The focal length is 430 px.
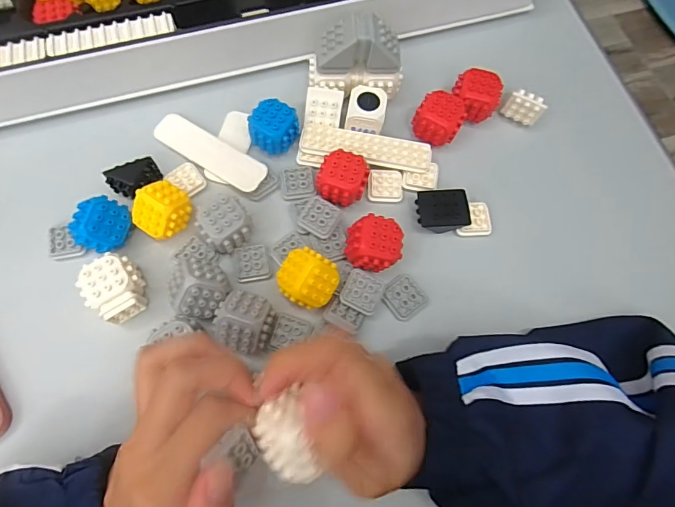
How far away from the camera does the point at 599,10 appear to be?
1303mm

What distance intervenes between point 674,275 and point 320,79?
0.319m

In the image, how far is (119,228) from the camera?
30.0 cm

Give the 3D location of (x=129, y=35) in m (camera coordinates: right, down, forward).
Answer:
(-0.163, -0.171, 0.322)

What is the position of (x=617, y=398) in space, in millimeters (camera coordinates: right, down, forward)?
(160, 83, 267)

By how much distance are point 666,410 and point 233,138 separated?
0.342m

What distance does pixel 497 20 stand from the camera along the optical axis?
1.373 ft

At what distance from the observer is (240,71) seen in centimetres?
37.8

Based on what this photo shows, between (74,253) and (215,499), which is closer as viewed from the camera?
(215,499)

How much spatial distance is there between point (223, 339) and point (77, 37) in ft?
0.852

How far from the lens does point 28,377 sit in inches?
11.54

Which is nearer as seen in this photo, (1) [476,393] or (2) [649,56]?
(1) [476,393]

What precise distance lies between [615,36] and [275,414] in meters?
1.477

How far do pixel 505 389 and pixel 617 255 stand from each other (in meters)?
0.171

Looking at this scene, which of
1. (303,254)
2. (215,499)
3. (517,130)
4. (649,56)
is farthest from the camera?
(649,56)

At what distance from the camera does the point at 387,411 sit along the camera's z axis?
19.6 cm

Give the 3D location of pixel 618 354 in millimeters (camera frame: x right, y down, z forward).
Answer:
(191, 69, 317)

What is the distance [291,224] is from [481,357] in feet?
0.540

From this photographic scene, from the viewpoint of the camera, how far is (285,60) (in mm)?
376

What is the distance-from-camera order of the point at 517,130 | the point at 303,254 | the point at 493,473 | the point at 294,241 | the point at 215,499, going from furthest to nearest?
the point at 517,130 → the point at 294,241 → the point at 303,254 → the point at 493,473 → the point at 215,499

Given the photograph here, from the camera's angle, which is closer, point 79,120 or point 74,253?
point 74,253

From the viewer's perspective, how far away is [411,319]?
0.326 meters

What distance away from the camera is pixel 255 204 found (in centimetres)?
34.6
